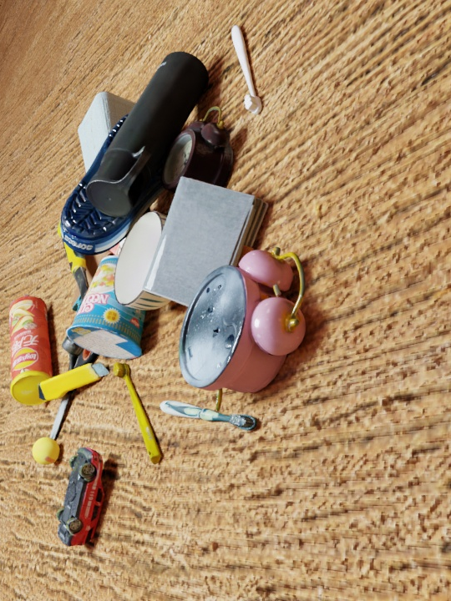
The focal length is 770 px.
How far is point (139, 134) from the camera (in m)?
0.905
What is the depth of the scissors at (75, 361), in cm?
112.8
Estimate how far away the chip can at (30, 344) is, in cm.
130.0
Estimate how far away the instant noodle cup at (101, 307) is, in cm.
97.7
